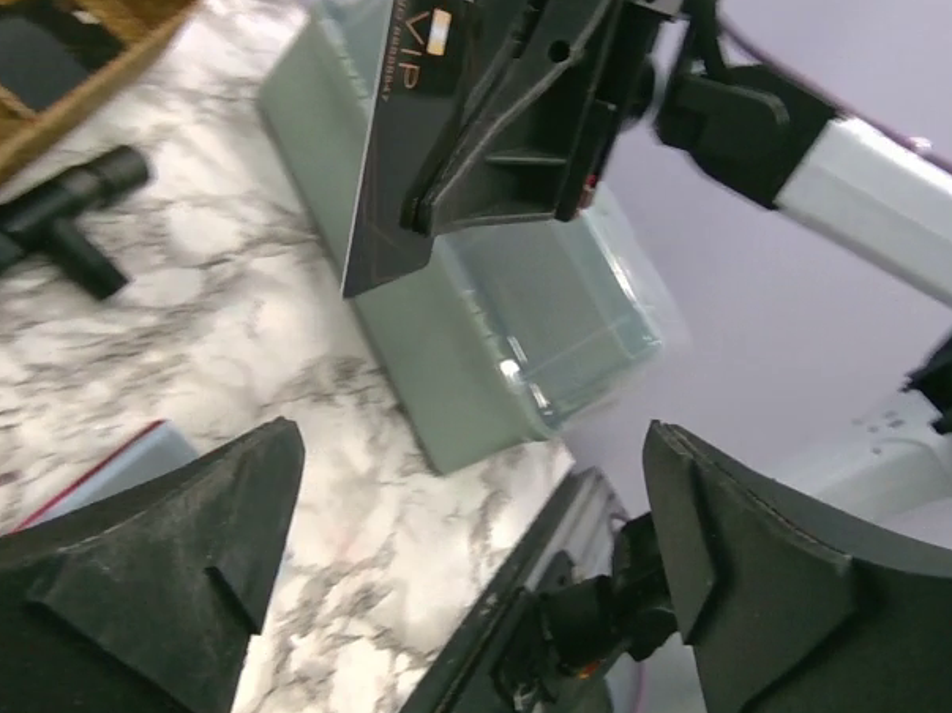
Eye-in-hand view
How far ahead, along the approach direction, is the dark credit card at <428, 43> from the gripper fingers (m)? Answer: approx. 0.100 meters
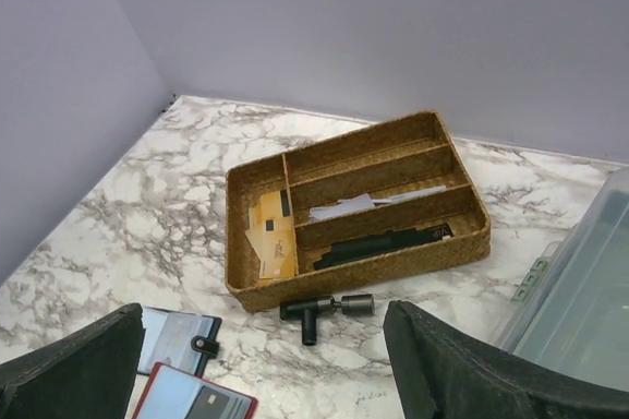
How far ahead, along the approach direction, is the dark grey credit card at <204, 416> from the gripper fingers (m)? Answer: approx. 0.111 meters
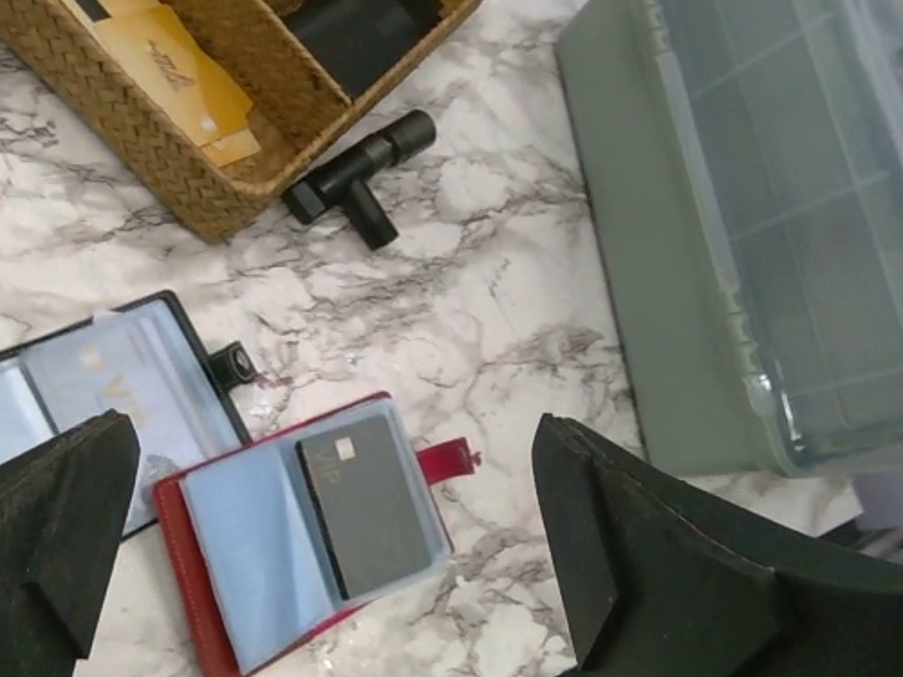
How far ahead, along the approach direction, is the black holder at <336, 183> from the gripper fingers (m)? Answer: approx. 0.267 meters
